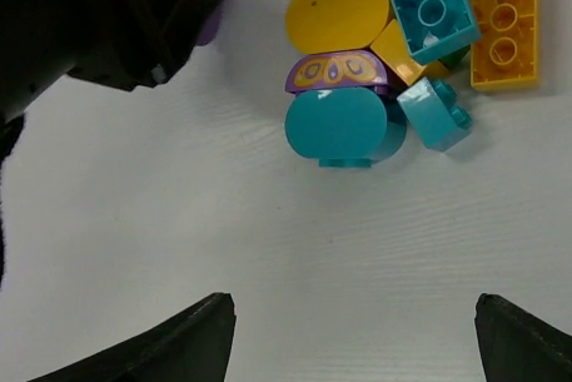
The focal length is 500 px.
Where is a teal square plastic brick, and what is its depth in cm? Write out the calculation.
Position in the image: (436, 16)
Endpoints: (400, 27), (468, 2)
Span in pixels = sqrt((468 - 400)^2 + (27 - 2)^2) = 72 px
Actual span: about 3.1 cm
Depth = focal length * actual span / span in pixels = 500 * 3.1 / 72 = 21.5 cm
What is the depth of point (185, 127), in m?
0.351
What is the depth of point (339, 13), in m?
0.259
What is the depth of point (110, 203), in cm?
39.2
